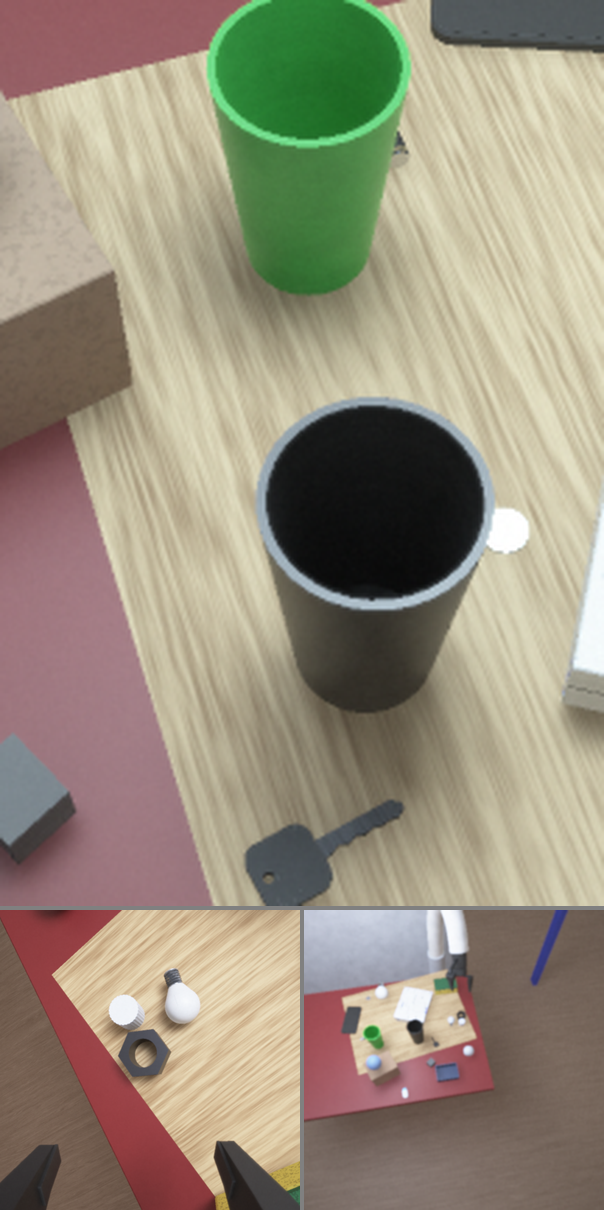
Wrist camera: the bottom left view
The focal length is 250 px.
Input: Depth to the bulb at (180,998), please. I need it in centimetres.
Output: It's 19.5cm away.
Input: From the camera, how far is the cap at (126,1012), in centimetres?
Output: The camera is 20.8cm from the cap at (126,1012).
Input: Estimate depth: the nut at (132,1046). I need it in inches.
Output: Estimated at 8.5in.
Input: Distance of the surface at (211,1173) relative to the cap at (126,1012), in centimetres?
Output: They're about 15.6cm apart.
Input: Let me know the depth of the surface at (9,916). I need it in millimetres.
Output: It's roughly 267mm from the lens.
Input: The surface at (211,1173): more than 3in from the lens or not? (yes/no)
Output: yes
